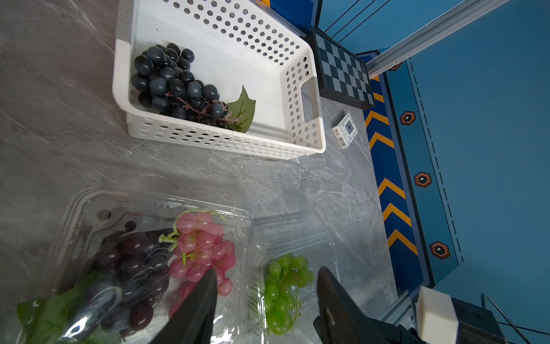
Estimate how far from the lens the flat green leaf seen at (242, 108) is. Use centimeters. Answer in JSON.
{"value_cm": 29.1}

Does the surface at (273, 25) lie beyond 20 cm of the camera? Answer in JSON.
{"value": true}

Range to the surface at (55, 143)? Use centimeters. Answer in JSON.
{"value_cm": 19.0}

